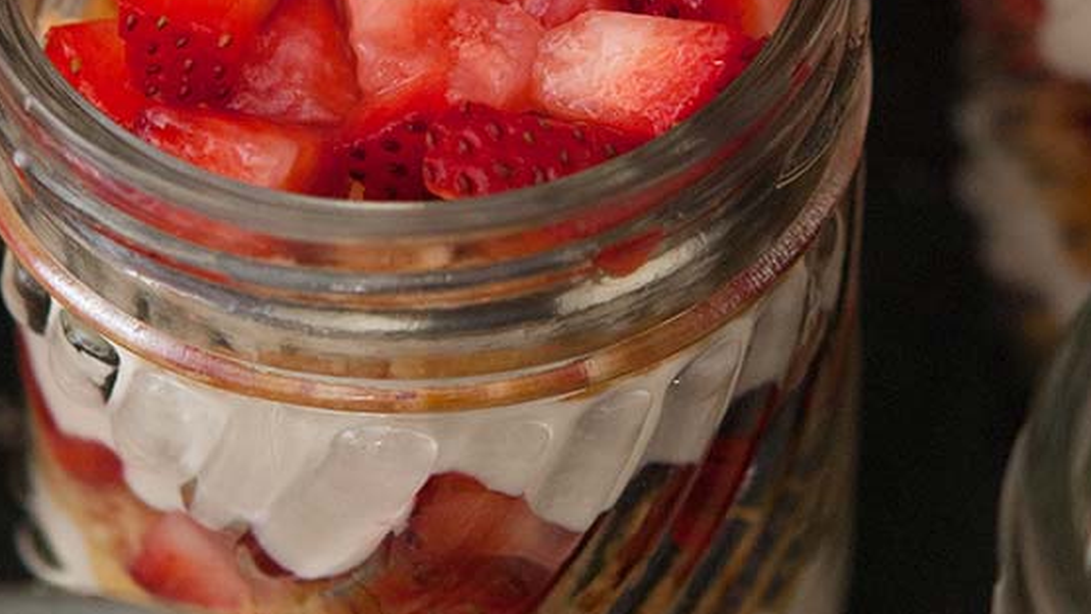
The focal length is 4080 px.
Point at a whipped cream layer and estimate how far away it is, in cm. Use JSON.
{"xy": [393, 456], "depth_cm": 31.6}
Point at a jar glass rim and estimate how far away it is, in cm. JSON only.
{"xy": [401, 218], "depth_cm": 30.2}
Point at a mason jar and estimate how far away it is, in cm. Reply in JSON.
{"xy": [473, 354], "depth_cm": 31.0}
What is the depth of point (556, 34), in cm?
32.5
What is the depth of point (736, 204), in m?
0.317
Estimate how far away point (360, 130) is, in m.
0.323
